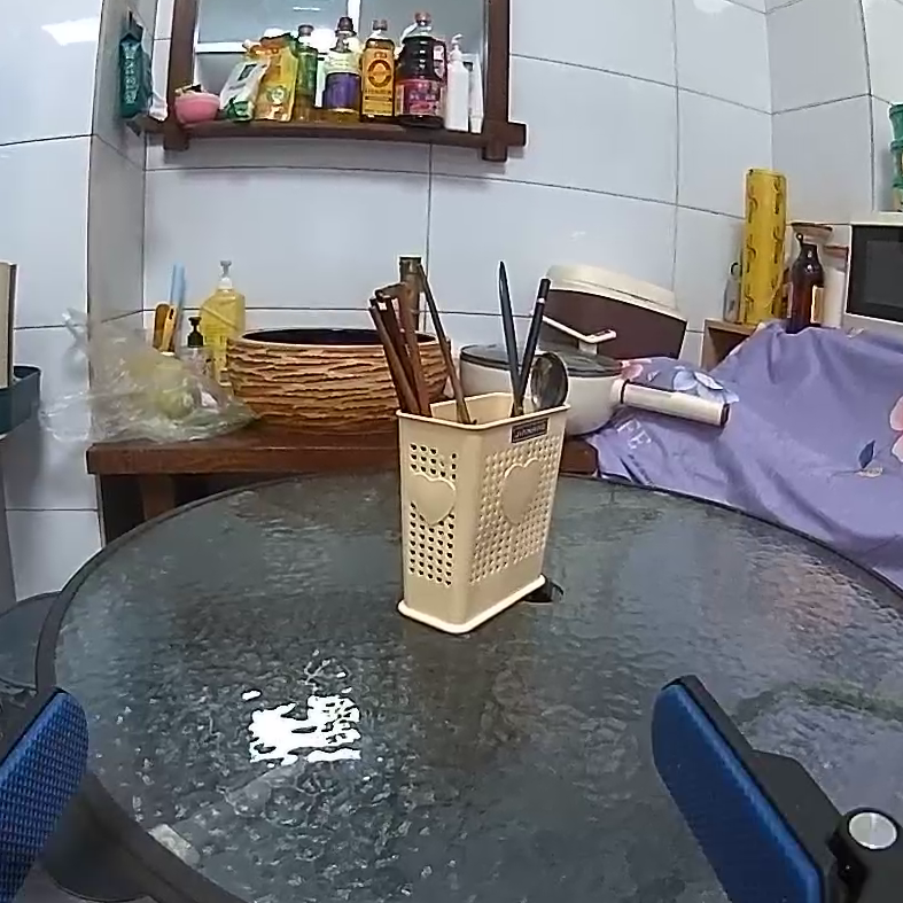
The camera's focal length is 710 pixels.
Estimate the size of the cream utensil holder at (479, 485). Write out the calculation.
True span: about 18.6 cm
Edges: (482, 395), (482, 622)
Span in the image = 622 - 395 = 227 px
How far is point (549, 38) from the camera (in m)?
1.33
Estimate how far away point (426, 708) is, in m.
0.42
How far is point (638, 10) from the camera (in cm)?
132.2
